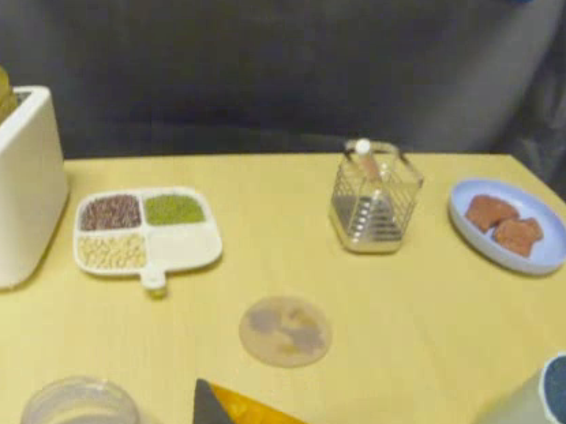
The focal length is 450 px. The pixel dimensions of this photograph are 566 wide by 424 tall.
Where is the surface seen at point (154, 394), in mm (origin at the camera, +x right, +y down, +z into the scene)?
(-86, 159, 303)

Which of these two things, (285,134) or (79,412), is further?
(285,134)

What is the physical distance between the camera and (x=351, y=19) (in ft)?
2.319

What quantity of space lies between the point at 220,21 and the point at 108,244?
0.460 m

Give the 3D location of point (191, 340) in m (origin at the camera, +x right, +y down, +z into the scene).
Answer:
(-0.071, 0.123, 0.356)

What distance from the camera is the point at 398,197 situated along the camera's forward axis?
0.468 m

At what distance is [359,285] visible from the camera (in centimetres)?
45.9

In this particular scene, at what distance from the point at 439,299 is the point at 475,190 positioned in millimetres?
261

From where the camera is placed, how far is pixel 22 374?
11.14 inches

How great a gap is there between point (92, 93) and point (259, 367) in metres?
0.564

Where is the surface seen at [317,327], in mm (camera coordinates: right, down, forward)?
(36, 117, 396)

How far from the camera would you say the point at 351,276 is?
47.0cm

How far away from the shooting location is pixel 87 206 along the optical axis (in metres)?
0.463

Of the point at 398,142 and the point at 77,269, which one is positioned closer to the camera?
the point at 77,269

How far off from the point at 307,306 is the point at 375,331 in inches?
2.90

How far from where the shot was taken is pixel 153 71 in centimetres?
67.1

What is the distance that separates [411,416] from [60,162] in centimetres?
46.7

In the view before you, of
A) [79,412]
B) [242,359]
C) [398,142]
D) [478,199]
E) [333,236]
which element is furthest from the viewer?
[398,142]

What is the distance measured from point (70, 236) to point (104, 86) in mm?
355

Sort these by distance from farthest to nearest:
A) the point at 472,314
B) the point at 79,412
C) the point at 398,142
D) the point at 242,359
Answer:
the point at 398,142, the point at 472,314, the point at 242,359, the point at 79,412

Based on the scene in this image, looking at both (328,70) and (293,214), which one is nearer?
(293,214)

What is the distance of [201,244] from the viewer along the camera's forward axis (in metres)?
0.445

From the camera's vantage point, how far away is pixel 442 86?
83.0 centimetres
